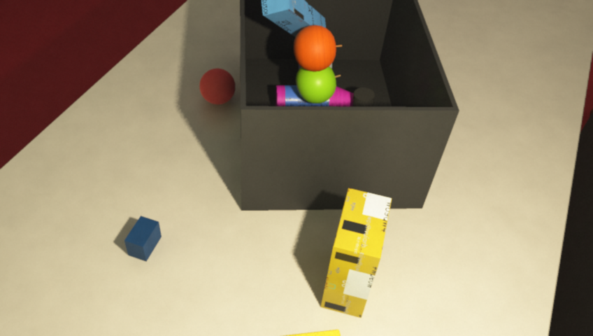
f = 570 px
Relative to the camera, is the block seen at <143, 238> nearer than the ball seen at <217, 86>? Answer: Yes
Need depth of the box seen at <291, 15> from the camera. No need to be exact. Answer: 35 inches
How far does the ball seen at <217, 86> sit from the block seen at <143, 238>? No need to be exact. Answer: 13 inches
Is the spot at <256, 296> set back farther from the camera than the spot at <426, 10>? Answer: No
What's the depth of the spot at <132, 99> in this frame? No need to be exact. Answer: 43 inches
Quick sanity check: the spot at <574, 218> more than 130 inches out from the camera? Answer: No
